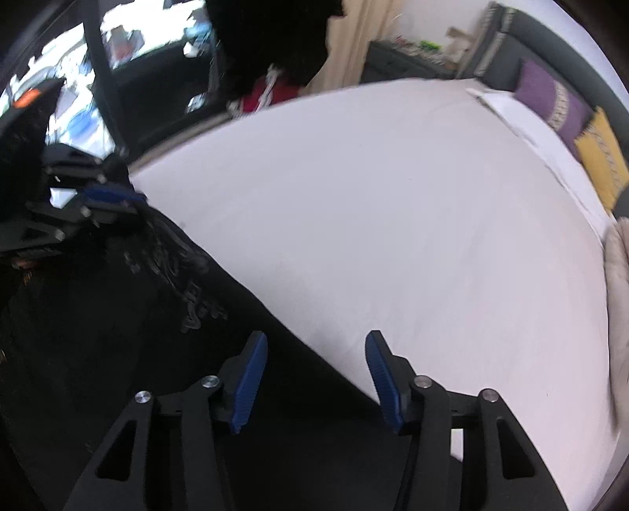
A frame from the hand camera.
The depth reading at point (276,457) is 131 millimeters.
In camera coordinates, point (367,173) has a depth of 263 millimeters.
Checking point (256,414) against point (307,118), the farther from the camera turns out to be point (307,118).
